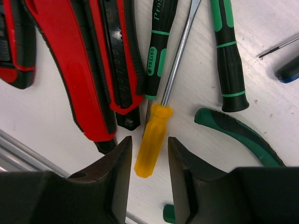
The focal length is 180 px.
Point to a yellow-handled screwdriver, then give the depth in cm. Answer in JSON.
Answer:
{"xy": [153, 140], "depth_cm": 15.2}

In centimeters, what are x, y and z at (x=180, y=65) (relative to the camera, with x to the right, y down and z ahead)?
(2.2, -3.7, 14.1)

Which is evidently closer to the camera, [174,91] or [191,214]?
[191,214]

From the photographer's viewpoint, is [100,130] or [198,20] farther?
[100,130]

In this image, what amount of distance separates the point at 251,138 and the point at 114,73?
0.382 feet

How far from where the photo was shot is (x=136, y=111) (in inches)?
5.84

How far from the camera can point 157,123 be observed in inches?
5.87

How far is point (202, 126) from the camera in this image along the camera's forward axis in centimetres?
15.7

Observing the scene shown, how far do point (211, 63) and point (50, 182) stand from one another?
0.431 feet

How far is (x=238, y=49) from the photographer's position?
133 mm

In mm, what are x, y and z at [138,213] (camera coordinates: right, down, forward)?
(-15, 111, 202)

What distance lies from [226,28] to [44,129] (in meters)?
0.181

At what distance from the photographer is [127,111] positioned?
0.145 metres

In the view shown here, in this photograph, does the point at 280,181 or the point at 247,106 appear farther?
the point at 247,106

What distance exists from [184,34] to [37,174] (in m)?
0.127

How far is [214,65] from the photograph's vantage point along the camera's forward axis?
5.45 inches

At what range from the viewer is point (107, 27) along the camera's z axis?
4.95 inches

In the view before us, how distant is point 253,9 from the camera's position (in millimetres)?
123
